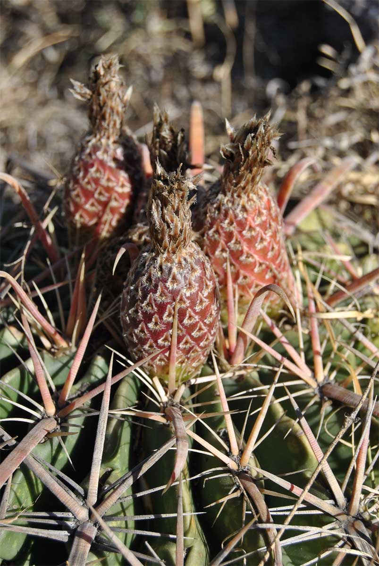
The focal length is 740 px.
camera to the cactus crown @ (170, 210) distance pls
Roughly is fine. Looks like 7in.
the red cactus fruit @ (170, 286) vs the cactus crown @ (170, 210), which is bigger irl In real life, the red cactus fruit.
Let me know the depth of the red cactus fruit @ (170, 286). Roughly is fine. It's about 7in away.
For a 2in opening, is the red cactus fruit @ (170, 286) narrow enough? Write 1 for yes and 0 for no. 1
